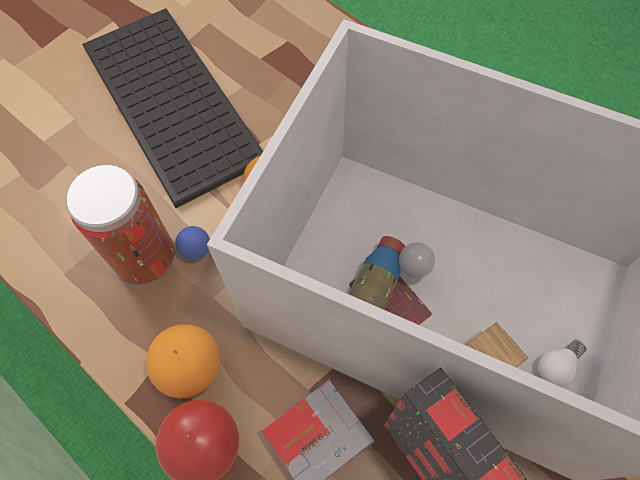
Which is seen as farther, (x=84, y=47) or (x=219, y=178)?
(x=84, y=47)

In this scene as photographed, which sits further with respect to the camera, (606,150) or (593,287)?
(593,287)

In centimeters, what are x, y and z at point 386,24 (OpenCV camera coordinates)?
(23.5, -76.2, 206.6)

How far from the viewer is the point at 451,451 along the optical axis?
1.413 feet

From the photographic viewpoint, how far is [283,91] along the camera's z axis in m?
0.796

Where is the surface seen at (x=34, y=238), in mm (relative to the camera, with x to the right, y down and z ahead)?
(-344, -2, 705)

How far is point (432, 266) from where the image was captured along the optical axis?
632 mm

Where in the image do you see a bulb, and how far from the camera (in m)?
[561, 363], 0.594 m

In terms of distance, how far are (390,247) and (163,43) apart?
0.440 meters

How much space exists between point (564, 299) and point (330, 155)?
0.313 m

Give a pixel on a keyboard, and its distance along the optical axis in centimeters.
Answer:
(173,106), 76.5 centimeters

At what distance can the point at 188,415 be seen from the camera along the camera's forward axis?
0.548 m

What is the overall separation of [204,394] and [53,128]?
41.5 cm

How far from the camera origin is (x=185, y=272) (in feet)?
2.244

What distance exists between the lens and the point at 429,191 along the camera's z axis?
2.373 ft

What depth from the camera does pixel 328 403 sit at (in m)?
0.590

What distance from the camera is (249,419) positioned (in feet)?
2.009

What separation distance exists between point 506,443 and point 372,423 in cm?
13.4
